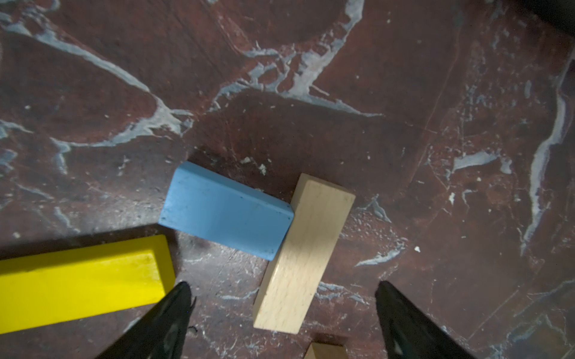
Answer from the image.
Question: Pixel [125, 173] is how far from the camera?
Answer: The range from the camera to pixel [125, 173] is 10.2 centimeters.

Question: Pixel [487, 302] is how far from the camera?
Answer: The range from the camera to pixel [487, 302] is 17.2 centimeters.

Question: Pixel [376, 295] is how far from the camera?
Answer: The range from the camera to pixel [376, 295] is 9.7 centimeters.

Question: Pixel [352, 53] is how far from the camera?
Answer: The range from the camera to pixel [352, 53] is 10.5 centimeters.

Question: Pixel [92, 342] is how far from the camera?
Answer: The range from the camera to pixel [92, 342] is 12.2 centimeters.

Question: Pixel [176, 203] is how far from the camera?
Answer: The range from the camera to pixel [176, 203] is 9.5 centimeters.

